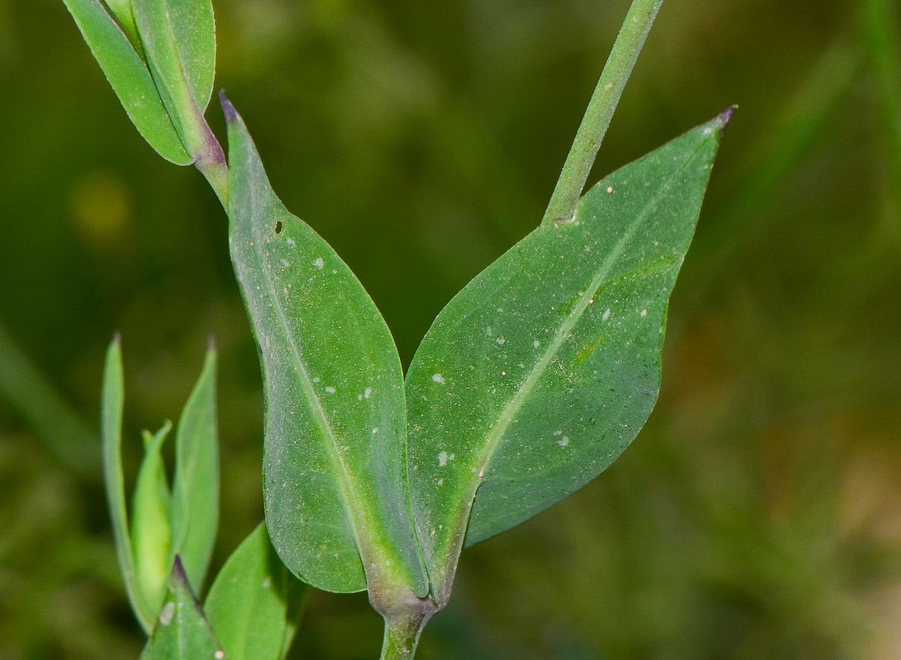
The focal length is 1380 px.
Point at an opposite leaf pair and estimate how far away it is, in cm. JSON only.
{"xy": [464, 379], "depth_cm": 12.0}
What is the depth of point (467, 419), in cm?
12.1
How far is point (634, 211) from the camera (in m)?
0.116
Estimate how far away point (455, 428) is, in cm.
12.1
